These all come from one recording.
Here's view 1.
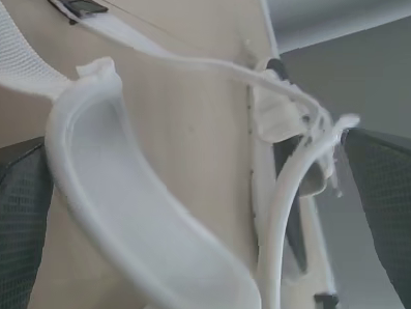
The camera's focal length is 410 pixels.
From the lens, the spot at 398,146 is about 8.4 centimeters away.
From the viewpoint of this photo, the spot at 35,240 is 7.8 centimeters away.
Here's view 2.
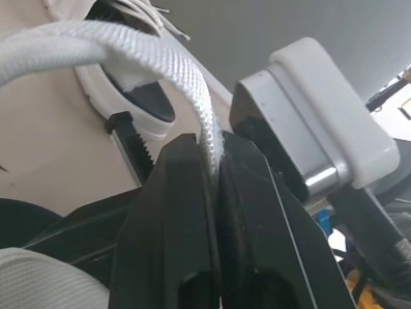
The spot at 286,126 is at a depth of 11.8 centimeters.
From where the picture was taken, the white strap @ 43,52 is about 6.0 centimeters away.
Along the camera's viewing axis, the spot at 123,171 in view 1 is 11.2 centimeters out.
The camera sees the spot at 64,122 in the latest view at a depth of 28.2 centimeters.
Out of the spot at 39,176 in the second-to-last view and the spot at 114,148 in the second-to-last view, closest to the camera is the spot at 39,176 in the second-to-last view.
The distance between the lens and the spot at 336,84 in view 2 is 12.0 centimeters.
